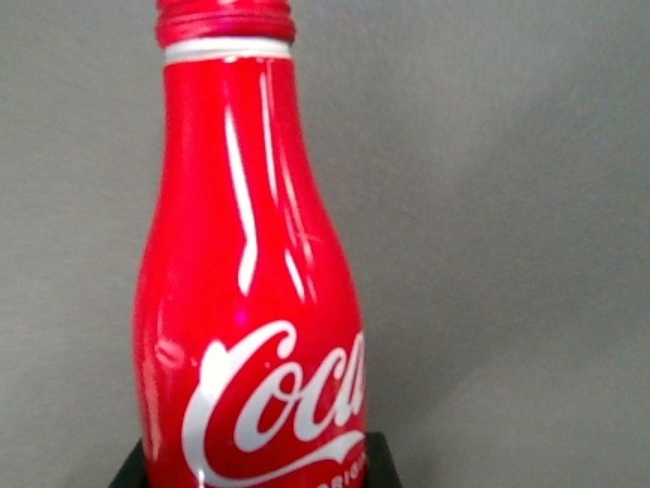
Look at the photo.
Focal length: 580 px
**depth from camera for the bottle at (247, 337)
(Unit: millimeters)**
Depth: 100 mm.

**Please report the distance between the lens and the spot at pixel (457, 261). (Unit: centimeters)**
19.1 cm, roughly.

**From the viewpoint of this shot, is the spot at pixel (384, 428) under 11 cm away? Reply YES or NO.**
NO.

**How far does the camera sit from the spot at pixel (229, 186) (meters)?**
It's about 0.103 m away.

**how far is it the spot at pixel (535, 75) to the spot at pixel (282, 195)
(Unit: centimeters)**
It's about 11.8 cm.

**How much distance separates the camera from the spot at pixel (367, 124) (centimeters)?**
Roughly 18.2 cm.

